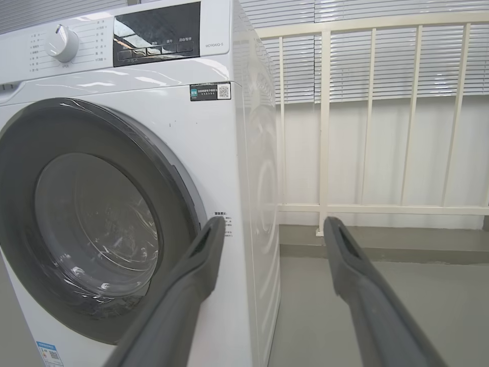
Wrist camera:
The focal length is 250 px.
How far is the white railing from me, looking through this camera in centimetres? Digits only. -> 124.4
For a two-finger grasp, how wide is the knob in centimetres? Digits only. -> 5.1
